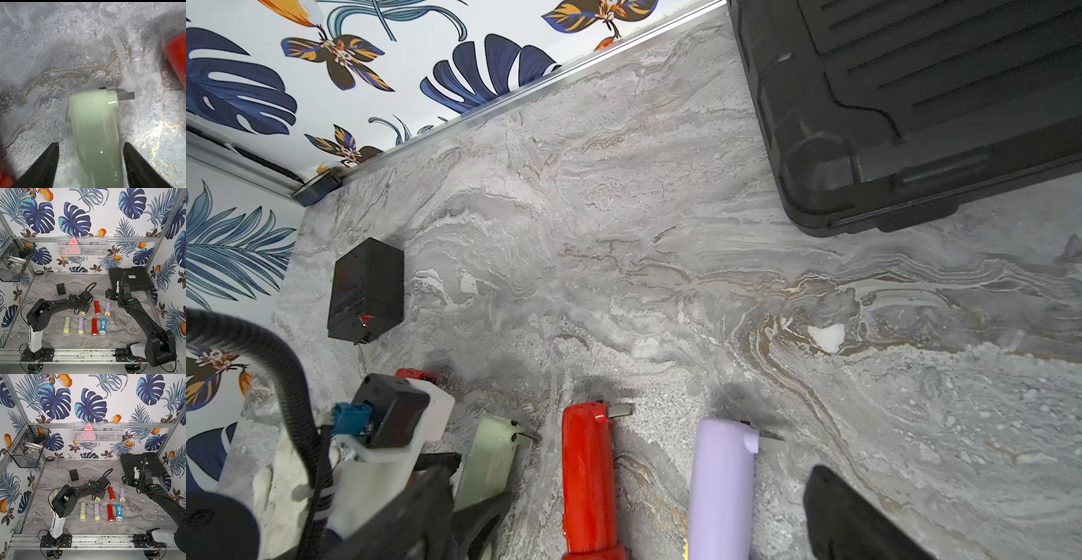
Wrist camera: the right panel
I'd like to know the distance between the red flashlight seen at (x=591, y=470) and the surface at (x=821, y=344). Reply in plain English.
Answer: That's roughly 17.8cm.
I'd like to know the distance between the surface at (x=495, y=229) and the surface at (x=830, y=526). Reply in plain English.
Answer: That's roughly 40.5cm.
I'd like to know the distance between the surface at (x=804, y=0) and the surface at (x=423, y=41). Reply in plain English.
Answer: That's roughly 45.3cm.
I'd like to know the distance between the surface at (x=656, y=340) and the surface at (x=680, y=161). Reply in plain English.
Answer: That's roughly 15.5cm.
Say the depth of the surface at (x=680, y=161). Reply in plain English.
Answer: Depth: 33.5cm.
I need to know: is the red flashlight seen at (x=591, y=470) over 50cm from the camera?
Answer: no
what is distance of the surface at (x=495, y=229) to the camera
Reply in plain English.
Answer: 41.7cm, roughly.
